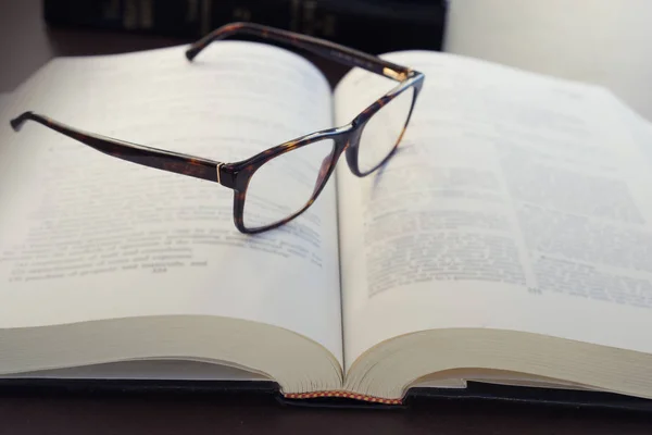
<question>How much distance lies between the eyeglasses at (291,160) and the orange stitching on binding at (342,395), point to point?</question>
<answer>130 mm</answer>
<question>Okay, the eyeglasses at (291,160) versus the orange stitching on binding at (342,395): which one's closer to the camera?</question>
<answer>the orange stitching on binding</answer>
<question>What depth does the camera see the eyeglass temple arm at (305,45) at?</question>
<answer>602 mm</answer>
<question>Which has the lower depth value, the spot at pixel (45,150) or the spot at pixel (498,353)?</question>
<answer>the spot at pixel (498,353)</answer>
<question>the depth at the spot at pixel (120,63)?</question>
<answer>594 mm</answer>
<question>How far into the scene is the spot at pixel (199,4), counting from the camera?</question>
<answer>673 mm</answer>
